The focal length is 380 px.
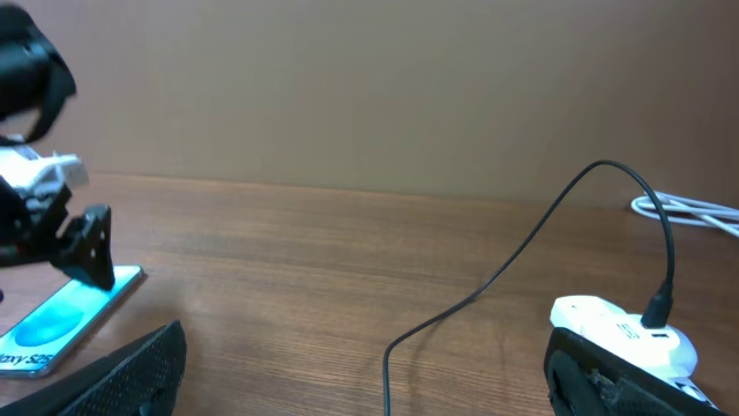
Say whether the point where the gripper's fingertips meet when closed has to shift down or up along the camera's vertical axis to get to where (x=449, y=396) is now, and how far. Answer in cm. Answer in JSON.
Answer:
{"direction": "down", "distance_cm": 11.0}

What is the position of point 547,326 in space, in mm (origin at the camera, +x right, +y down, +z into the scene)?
(171, 112, 350)

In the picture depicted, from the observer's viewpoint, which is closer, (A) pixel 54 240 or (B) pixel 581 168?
(A) pixel 54 240

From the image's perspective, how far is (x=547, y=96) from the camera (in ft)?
1.741

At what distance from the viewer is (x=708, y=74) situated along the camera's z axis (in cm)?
48.8

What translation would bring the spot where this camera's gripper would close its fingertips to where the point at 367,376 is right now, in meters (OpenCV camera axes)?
(0.002, 0.101, 0.206)

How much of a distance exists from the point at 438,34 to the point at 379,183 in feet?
0.798

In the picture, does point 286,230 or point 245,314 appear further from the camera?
point 286,230

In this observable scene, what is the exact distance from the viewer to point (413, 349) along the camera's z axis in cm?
32.5

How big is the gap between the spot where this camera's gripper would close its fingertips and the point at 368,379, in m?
0.227

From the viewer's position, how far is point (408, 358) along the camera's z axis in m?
0.316

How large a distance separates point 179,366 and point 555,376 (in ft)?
0.304

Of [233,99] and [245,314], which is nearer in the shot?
[245,314]

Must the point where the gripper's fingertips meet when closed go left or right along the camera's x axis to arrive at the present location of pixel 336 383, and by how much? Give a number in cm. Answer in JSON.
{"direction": "left", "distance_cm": 2.3}

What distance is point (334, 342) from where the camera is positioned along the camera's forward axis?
13.07 inches

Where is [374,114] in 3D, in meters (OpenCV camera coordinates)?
(0.014, -0.143, 0.584)

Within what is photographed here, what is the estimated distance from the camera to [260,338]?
1.108 ft

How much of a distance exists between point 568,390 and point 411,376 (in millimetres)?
236

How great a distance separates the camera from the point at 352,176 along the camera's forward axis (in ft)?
2.084

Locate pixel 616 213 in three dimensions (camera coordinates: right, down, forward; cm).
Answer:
(37.7, 0.9, 56.0)

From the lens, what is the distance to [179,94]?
2.041ft

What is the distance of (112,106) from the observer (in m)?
0.653

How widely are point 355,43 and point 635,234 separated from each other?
0.472 meters

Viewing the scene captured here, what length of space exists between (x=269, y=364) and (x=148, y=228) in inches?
12.61

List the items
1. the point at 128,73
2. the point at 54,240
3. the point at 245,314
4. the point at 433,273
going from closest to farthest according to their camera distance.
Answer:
the point at 54,240 → the point at 245,314 → the point at 433,273 → the point at 128,73

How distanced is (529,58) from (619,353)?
40.3 centimetres

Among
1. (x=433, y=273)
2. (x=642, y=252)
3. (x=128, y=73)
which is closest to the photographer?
(x=433, y=273)
